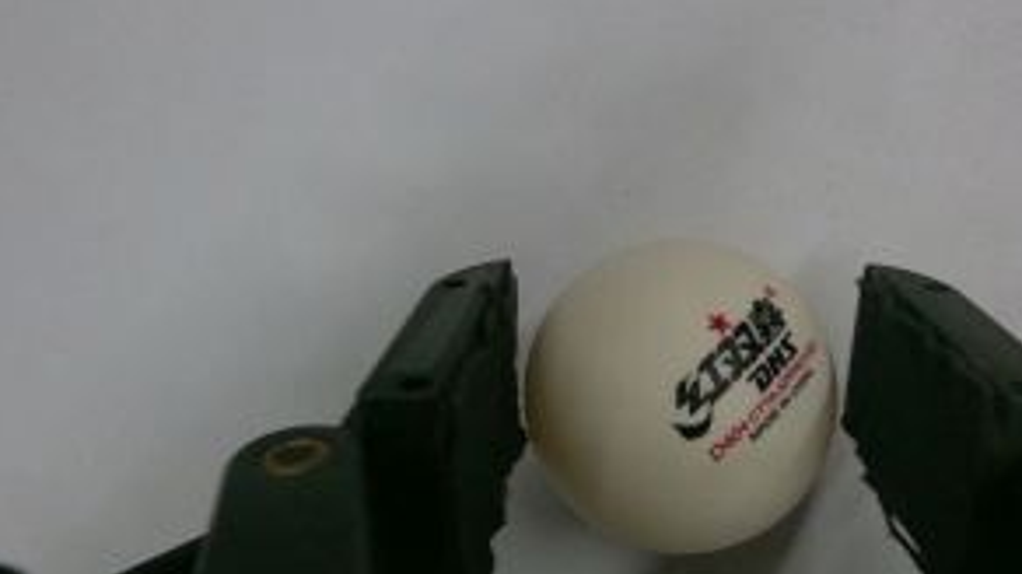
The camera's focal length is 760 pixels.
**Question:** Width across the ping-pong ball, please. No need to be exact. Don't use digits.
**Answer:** thirty-two millimetres

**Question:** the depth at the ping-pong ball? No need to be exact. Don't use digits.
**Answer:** seventy-three millimetres

